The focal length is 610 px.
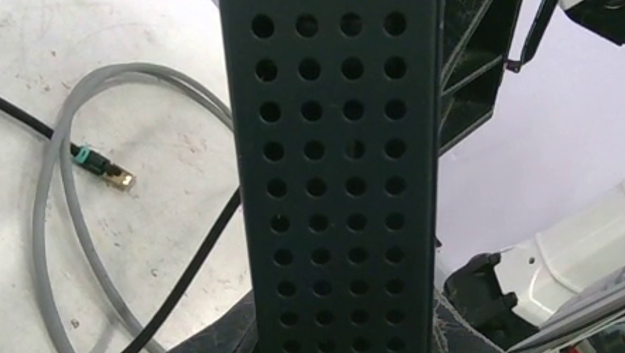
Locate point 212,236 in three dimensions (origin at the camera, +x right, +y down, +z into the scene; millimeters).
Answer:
(-79, 49, 501)

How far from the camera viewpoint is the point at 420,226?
0.271 feet

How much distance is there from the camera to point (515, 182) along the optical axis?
83.1 cm

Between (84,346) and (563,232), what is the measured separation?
0.389m

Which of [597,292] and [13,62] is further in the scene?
[597,292]

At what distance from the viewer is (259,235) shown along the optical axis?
0.087m

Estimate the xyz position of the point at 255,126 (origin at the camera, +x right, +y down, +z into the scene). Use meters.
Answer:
(-0.007, -0.006, 0.080)

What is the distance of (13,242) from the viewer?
0.361 metres

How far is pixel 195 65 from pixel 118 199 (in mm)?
235

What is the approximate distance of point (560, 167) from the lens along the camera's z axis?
80.5 centimetres

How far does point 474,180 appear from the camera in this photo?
84.4cm

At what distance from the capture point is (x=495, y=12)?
22.0cm

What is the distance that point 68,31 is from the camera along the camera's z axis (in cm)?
51.0

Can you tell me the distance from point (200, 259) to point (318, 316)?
0.395 metres

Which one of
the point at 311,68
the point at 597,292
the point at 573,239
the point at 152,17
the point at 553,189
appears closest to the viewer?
the point at 311,68

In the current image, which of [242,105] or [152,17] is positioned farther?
[152,17]

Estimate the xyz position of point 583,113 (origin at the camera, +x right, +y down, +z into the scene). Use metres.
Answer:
(0.352, -0.082, 0.768)

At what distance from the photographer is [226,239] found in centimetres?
51.6

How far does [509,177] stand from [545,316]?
1.089ft

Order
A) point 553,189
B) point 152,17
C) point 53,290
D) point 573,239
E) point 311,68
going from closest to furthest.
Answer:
point 311,68 < point 53,290 < point 573,239 < point 152,17 < point 553,189

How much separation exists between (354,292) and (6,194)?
0.341m

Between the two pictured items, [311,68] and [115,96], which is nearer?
[311,68]

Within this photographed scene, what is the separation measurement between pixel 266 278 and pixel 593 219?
48.1 cm
